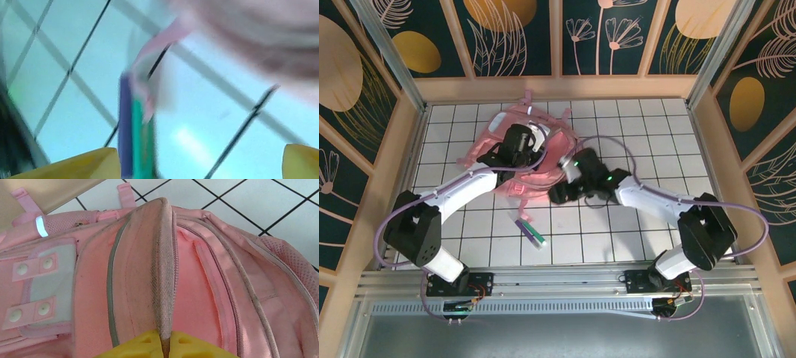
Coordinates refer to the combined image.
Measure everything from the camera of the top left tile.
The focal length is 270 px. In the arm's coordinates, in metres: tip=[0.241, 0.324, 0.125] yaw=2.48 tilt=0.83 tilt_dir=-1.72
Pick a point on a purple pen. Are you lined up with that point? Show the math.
Purple pen: at (125, 126)
Going straight down, the gripper lands at: (274, 141)
Gap right in the picture ≈ -0.132 m
Gap up in the picture ≈ 0.011 m
Picture right, in the arm's axes = (cos(yaw), sin(yaw)) = (cos(2.48), sin(2.48)) = (-0.789, 0.614)
Picture up, in the arm's axes = (-sin(yaw), cos(yaw)) = (-0.614, -0.789)
Move = gap right × picture right + gap up × picture up = -0.132 × (-0.789, 0.614) + 0.011 × (-0.614, -0.789) = (0.097, -0.090) m
New position = tip + move = (0.241, 0.324) + (0.097, -0.090) = (0.338, 0.234) m
Distance to move = √(0.097² + (-0.090)²) = 0.132 m
Lined up (within 0.02 m)? 0.132 ≥ 0.02, so no
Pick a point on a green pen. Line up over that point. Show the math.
Green pen: at (143, 160)
Going straight down, the gripper lands at: (274, 141)
Gap right in the picture ≈ -0.112 m
Gap up in the picture ≈ -0.017 m
Picture right, in the arm's axes = (cos(yaw), sin(yaw)) = (cos(2.48), sin(2.48)) = (-0.789, 0.614)
Picture up, in the arm's axes = (-sin(yaw), cos(yaw)) = (-0.614, -0.789)
Move = gap right × picture right + gap up × picture up = -0.112 × (-0.789, 0.614) + (-0.017) × (-0.614, -0.789) = (0.099, -0.055) m
New position = tip + move = (0.241, 0.324) + (0.099, -0.055) = (0.340, 0.269) m
Distance to move = √(0.099² + (-0.055)²) = 0.113 m
Lined up already (within 0.02 m)? 0.113 ≥ 0.02, so no
